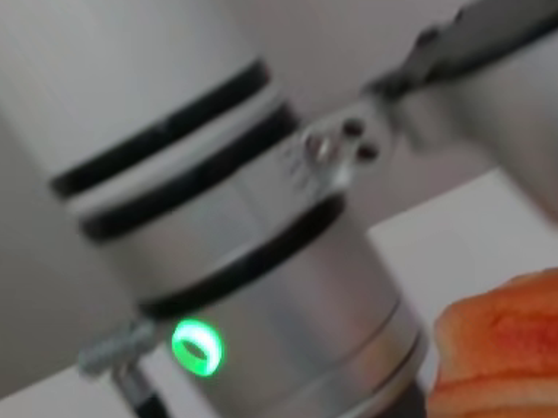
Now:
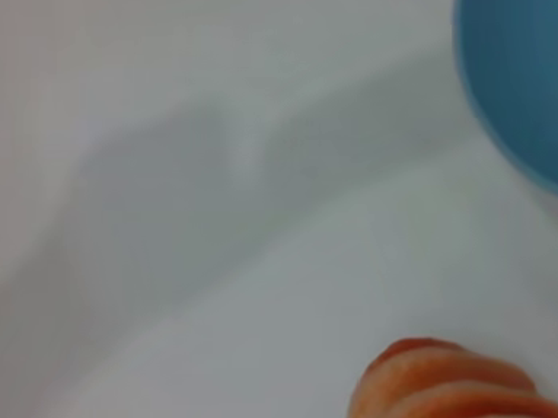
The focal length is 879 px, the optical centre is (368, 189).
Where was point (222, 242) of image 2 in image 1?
out of view
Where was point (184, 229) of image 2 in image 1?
out of view
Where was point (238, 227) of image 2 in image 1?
out of view
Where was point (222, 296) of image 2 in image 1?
out of view
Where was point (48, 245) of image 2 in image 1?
out of view
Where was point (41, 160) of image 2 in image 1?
out of view
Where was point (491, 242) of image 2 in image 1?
out of view
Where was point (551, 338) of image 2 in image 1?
out of view
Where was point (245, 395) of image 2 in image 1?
out of view
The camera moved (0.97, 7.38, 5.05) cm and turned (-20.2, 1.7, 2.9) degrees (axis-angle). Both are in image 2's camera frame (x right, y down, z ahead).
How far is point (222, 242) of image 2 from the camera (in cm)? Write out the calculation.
Match in image 1: out of view, so can't triangulate
Estimated depth ~ 38.8 cm
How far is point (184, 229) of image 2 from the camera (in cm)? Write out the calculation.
Match in image 1: out of view, so can't triangulate
Estimated depth ~ 39.9 cm
